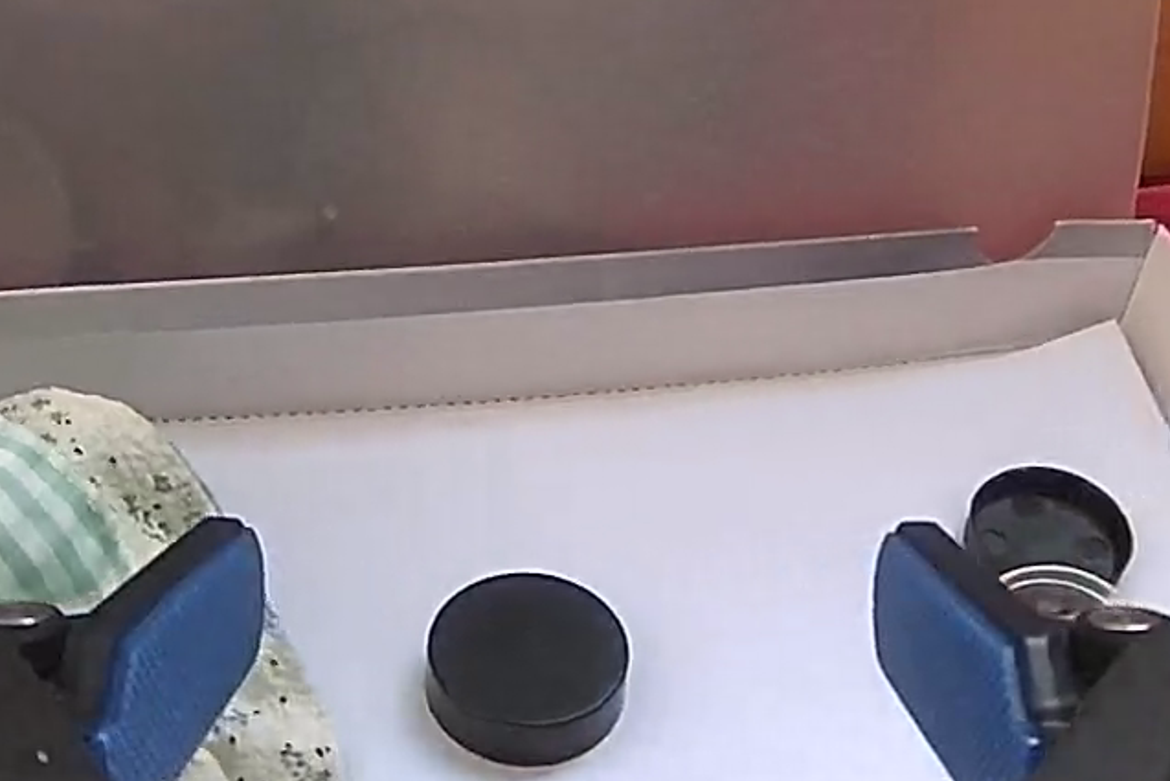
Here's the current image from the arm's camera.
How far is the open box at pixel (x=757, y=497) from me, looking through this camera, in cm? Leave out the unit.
26.0
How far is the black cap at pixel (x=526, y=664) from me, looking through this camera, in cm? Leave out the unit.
21.5
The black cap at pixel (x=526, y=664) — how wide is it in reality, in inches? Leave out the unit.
1.3
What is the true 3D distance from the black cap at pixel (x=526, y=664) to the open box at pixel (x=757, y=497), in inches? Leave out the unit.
2.6
